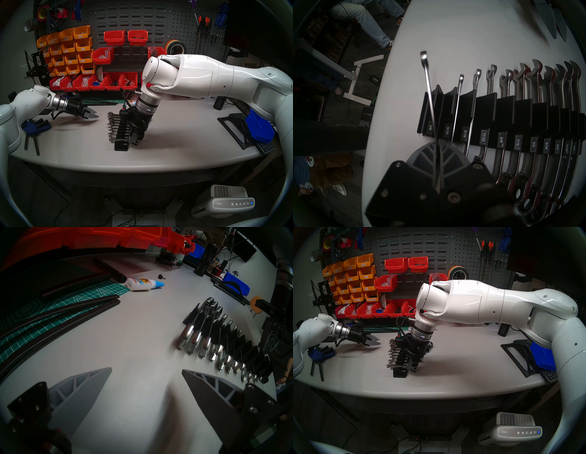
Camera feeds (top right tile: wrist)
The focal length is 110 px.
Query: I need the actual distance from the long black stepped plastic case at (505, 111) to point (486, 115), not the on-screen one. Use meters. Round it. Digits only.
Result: 0.02
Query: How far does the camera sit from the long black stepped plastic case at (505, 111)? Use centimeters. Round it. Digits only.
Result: 10
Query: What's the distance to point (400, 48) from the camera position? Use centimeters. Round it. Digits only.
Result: 17
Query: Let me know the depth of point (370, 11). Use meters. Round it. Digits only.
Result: 1.50
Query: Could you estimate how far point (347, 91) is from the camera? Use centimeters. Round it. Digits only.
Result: 126
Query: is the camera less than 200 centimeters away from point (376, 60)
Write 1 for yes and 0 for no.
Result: 1
